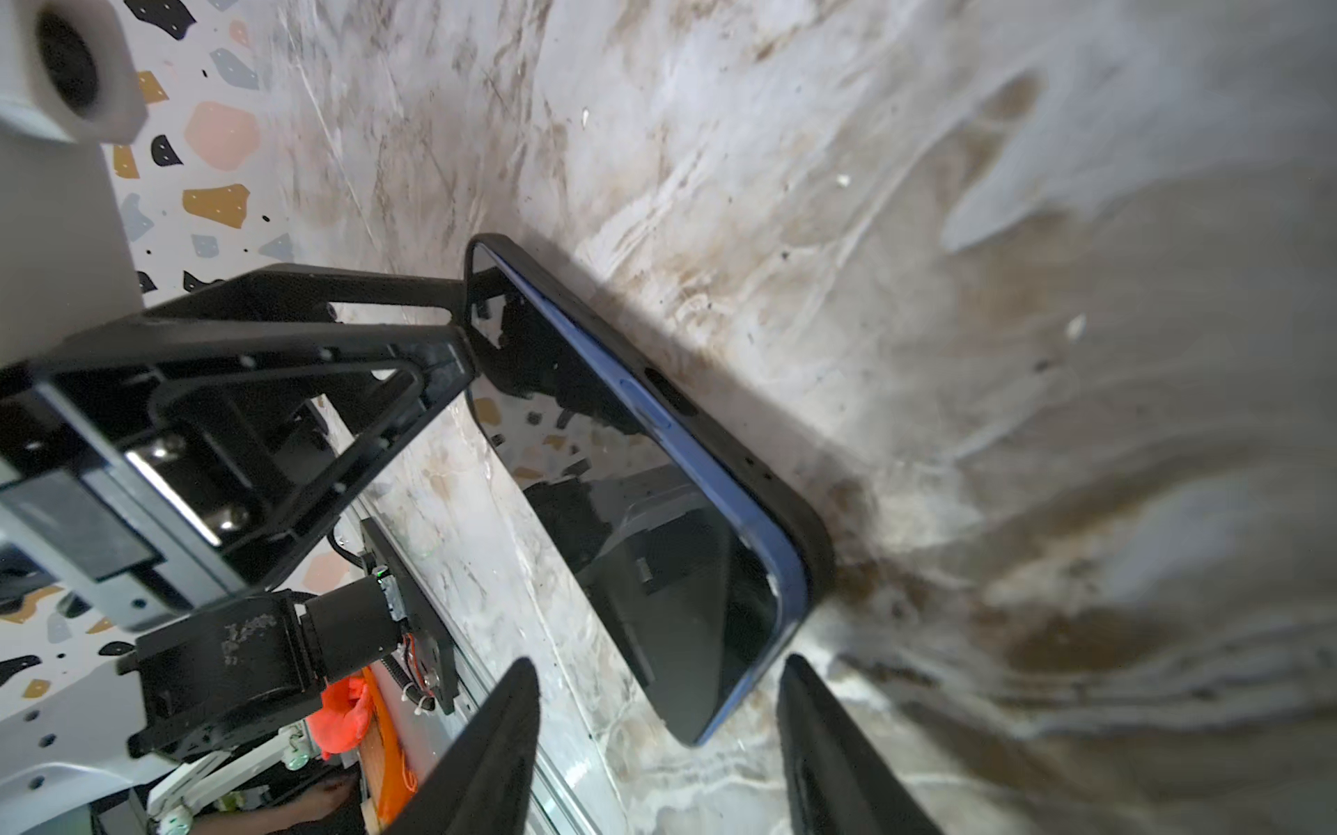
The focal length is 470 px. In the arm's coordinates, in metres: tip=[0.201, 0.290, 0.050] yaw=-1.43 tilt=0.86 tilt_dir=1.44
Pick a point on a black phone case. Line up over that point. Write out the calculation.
Black phone case: pixel (810, 527)
Going straight down, the gripper lands at: (714, 637)
Error right in the picture ≈ 0.015 m
Error up in the picture ≈ 0.029 m
Picture right, in the arm's axes = (cos(yaw), sin(yaw)) = (cos(-1.43), sin(-1.43)) = (0.140, -0.990)
Picture up, in the arm's axes = (-sin(yaw), cos(yaw)) = (0.990, 0.140)
Move = error right * picture right + error up * picture up = 0.015 * (0.140, -0.990) + 0.029 * (0.990, 0.140) = (0.031, -0.011) m
Goal = tip + move = (0.201, 0.290) + (0.031, -0.011) = (0.232, 0.279) m
Length of the move = sqrt(0.031^2 + (-0.011)^2) = 0.033 m
Lined up before moving (within 0.02 m)? 0.033 >= 0.02, so no
